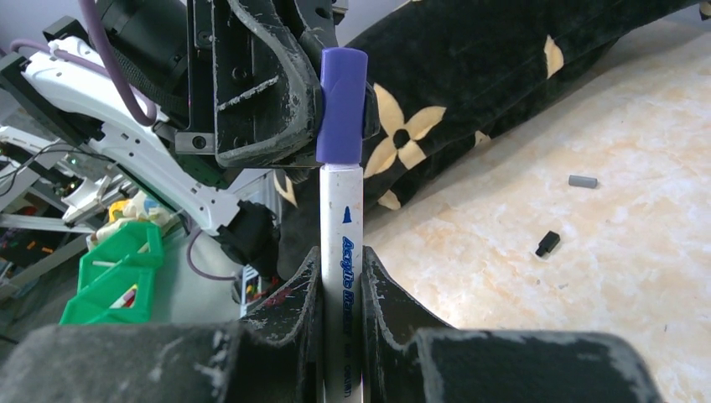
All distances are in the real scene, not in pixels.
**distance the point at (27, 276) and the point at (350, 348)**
Just about 385 centimeters.

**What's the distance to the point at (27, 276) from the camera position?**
Roughly 287 centimeters.

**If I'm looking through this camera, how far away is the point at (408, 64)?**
Approximately 50 centimeters.

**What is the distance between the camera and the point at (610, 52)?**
It's about 59 centimeters away.

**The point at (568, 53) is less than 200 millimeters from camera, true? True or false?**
false

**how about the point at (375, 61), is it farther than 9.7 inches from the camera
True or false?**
true

